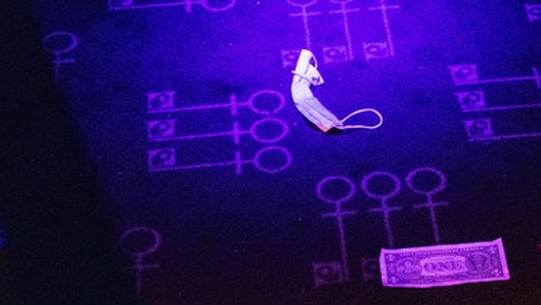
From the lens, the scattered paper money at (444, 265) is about 1.97 m away.
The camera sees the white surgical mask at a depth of 2.16 m.
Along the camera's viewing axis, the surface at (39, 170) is 2.07 m out.
